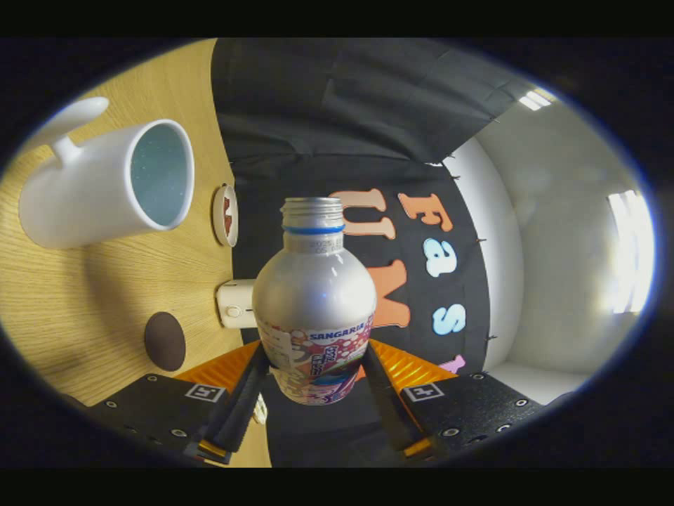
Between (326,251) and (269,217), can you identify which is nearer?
(326,251)

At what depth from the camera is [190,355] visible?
27.1cm

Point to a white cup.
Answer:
[92, 190]

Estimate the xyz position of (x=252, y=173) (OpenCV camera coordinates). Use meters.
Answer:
(-0.337, -0.381, 0.845)

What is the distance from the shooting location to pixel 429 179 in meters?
1.079

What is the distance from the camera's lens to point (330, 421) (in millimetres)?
702

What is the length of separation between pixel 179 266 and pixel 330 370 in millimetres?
289

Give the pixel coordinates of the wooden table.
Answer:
(64, 301)

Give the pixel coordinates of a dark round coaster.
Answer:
[165, 341]

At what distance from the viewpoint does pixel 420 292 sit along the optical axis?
0.920m

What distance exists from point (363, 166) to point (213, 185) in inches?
27.88

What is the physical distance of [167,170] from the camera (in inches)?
4.06

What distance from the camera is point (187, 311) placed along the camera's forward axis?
290 millimetres

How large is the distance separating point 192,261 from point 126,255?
210mm

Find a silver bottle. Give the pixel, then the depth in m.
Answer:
[314,294], 0.096 m

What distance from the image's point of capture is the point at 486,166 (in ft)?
5.198

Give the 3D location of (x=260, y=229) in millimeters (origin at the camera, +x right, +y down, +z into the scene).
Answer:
(-278, -102, 810)

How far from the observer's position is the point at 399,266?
919 mm

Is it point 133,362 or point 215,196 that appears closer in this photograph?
point 133,362

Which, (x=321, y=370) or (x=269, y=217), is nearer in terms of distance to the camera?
(x=321, y=370)

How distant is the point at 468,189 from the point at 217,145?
5.550 feet
